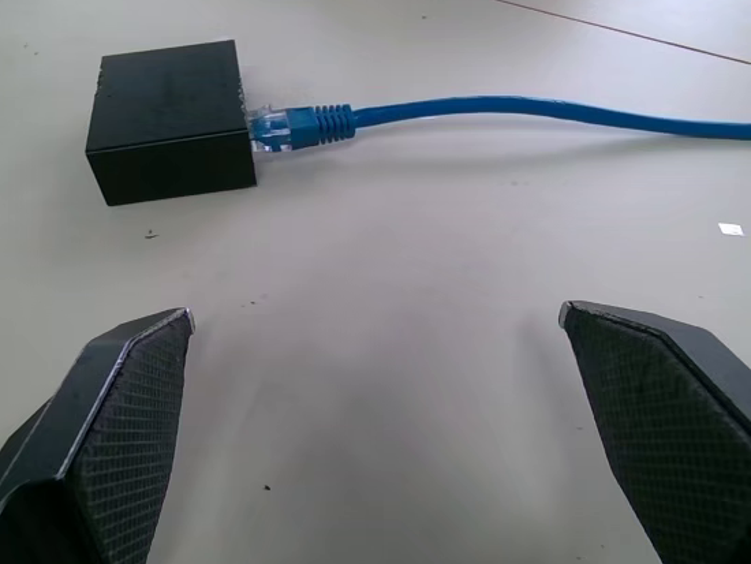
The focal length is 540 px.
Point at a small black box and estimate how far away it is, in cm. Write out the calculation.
Location: (167, 137)
Endpoints: (89, 133), (244, 112)
Size in the image = √((244 - 89)² + (133 - 112)²) = 156 px
Physical size ≈ 4.1 cm
Depth = focal length × physical size / size in the image = 540 × 4.1 / 156 = 14.2 cm
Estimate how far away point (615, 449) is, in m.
0.084
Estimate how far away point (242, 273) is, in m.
0.131
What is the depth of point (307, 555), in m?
0.093
